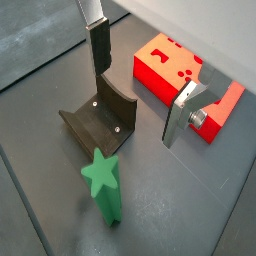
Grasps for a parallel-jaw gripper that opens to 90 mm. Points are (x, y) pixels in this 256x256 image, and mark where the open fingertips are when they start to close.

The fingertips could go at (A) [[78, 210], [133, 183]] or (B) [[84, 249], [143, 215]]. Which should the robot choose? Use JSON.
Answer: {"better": "A", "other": "misses"}

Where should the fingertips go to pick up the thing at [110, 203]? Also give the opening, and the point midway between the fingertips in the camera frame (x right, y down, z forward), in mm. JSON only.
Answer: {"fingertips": [[78, 195], [127, 178]], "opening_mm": 69, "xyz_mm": [-30, 62, 217]}

